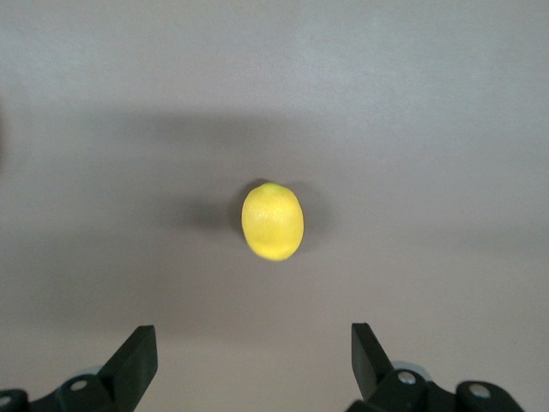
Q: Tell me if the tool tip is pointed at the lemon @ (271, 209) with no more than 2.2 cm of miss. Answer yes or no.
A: No
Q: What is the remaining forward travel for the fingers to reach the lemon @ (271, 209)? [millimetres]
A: Something like 156 mm.
